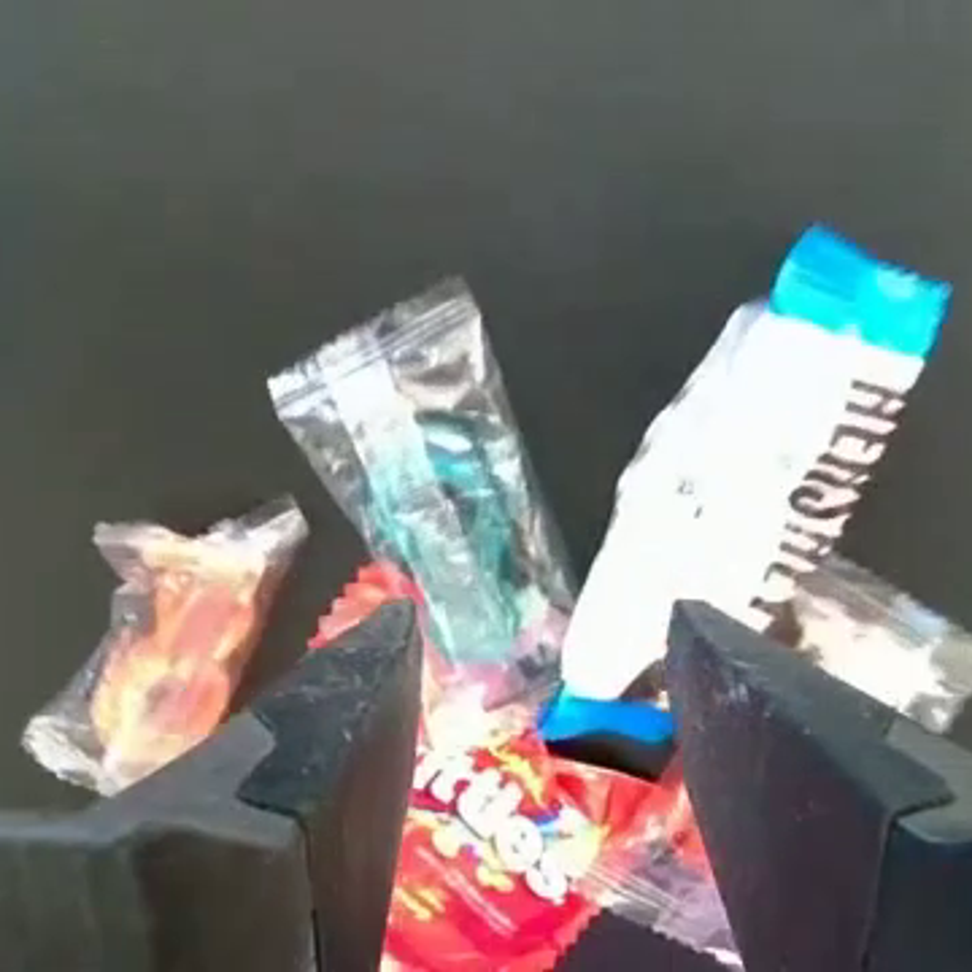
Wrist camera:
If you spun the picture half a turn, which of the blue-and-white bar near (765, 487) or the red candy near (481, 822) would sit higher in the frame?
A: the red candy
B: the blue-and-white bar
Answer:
A
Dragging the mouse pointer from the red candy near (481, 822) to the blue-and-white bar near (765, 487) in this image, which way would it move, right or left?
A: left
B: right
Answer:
B
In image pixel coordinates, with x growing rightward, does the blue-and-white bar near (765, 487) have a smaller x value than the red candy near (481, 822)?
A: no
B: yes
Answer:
A
